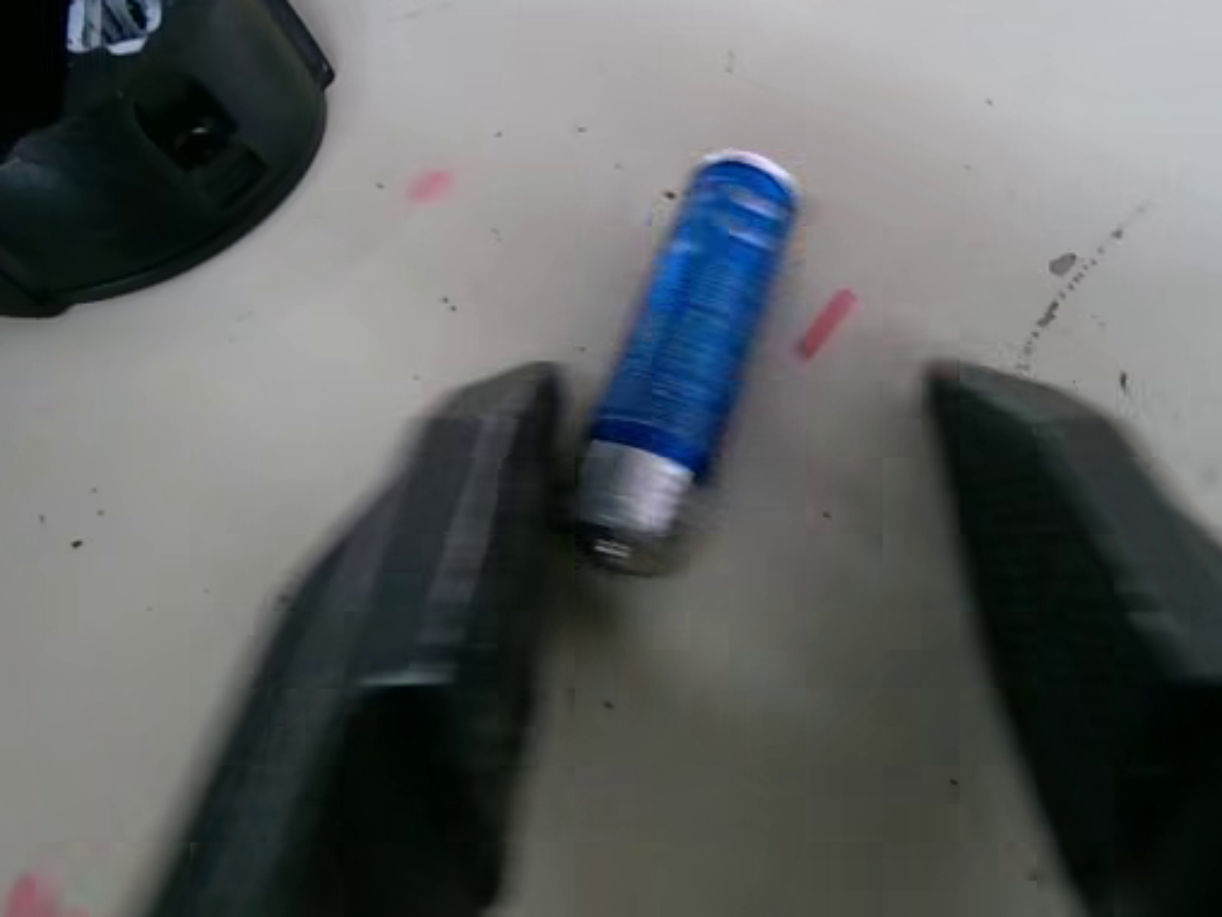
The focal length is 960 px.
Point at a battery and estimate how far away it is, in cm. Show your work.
Pixel: (689, 345)
Endpoints: (623, 340), (742, 381)
Apparent size = √((742 - 623)² + (381 - 340)²) = 126 px
True size ≈ 1.3 cm
Distance = focal length · true size / apparent size = 960 · 1.3 / 126 = 9.9 cm
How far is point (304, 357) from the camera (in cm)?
10.8
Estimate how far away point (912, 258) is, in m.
0.113
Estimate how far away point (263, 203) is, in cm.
12.0
